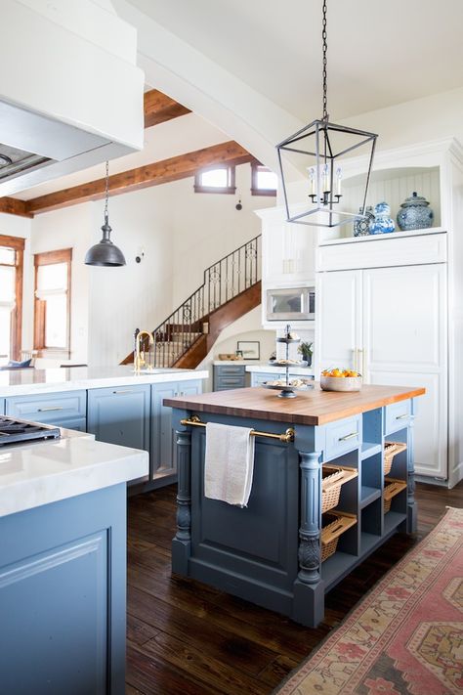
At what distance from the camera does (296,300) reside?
539cm

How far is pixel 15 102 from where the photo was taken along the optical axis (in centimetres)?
104

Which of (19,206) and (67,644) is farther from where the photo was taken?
(19,206)

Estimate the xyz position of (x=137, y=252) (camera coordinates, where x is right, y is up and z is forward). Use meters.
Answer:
(-1.69, 1.69, 8.96)

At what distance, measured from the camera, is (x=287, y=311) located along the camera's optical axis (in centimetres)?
548

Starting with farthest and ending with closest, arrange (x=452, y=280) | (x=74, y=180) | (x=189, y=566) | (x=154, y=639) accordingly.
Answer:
(x=74, y=180) > (x=452, y=280) > (x=189, y=566) > (x=154, y=639)

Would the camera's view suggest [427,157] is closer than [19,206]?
Yes

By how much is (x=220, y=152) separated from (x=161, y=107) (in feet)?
3.43

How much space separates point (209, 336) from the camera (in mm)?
7832

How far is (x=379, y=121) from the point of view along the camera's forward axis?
5.17 m

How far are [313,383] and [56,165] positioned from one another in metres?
2.41

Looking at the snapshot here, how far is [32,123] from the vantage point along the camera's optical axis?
1116 millimetres

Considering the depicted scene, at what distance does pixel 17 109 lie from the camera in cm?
106

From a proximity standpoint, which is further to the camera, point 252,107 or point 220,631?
point 252,107

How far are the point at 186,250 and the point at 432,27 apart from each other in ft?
21.3

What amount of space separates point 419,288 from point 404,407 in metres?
1.61

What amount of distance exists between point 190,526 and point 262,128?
397cm

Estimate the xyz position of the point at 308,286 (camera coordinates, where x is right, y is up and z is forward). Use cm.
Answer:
(82, 65, 534)

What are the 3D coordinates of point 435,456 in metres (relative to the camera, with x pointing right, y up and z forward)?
(1.74, -0.93, 4.28)

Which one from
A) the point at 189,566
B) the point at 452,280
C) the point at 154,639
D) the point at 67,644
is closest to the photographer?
the point at 67,644

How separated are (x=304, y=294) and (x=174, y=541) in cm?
333

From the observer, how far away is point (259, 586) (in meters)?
2.28

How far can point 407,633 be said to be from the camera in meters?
2.04
